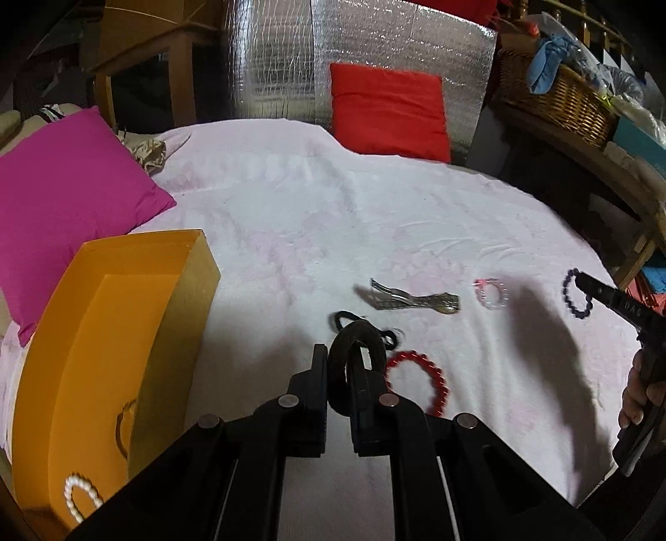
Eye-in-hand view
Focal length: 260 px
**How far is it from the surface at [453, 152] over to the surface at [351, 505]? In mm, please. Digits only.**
1150

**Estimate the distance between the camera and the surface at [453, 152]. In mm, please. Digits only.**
883

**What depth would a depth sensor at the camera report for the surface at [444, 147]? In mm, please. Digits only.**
701

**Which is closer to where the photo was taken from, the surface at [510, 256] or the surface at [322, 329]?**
surface at [322, 329]

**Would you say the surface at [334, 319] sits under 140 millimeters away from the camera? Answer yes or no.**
No

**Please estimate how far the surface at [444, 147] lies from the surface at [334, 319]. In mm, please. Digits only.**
771

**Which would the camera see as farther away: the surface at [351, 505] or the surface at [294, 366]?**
surface at [294, 366]

